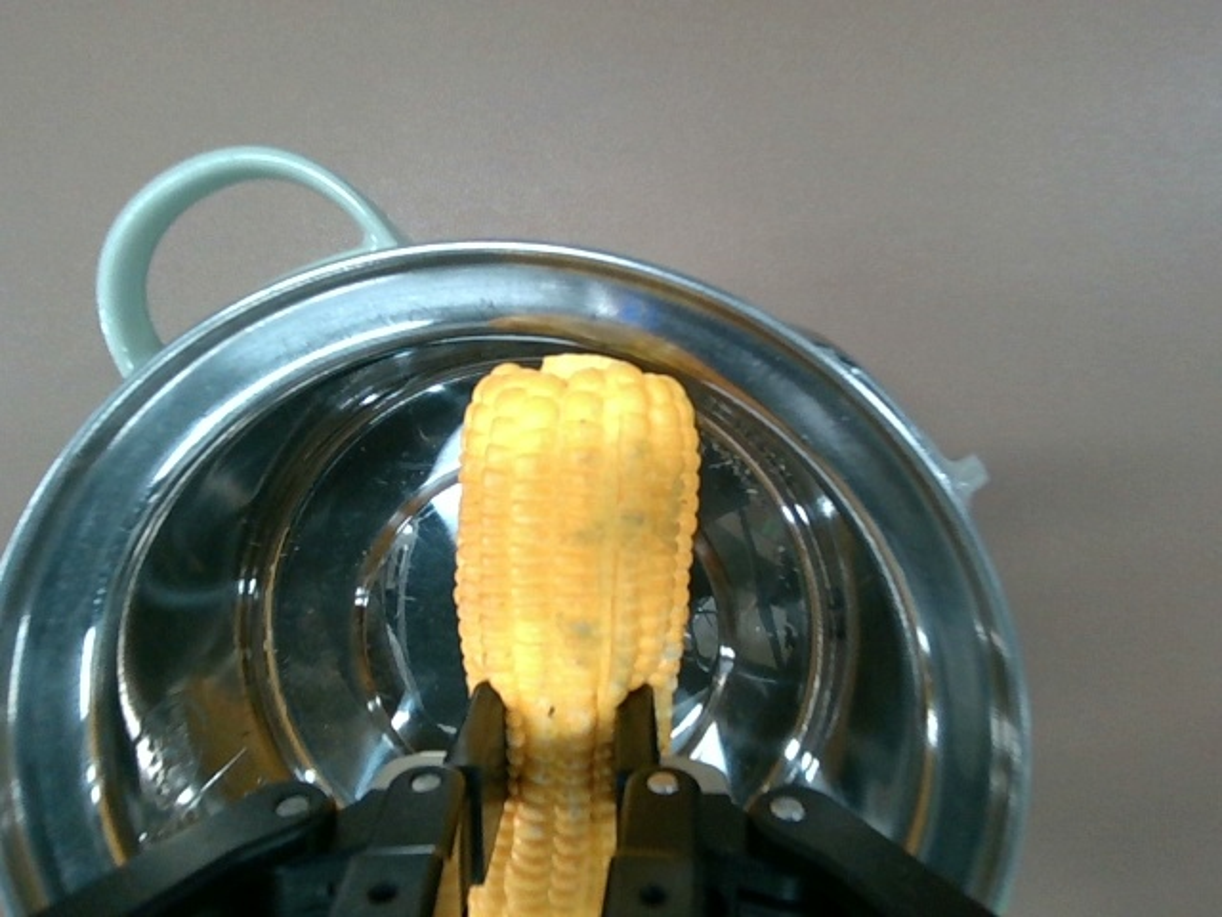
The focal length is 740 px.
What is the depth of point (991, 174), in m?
0.278
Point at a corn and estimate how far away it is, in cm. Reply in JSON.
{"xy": [579, 467], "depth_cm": 15.8}
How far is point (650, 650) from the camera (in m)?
0.164
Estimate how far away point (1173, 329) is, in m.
0.283
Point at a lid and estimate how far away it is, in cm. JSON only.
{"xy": [226, 574], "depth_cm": 21.4}
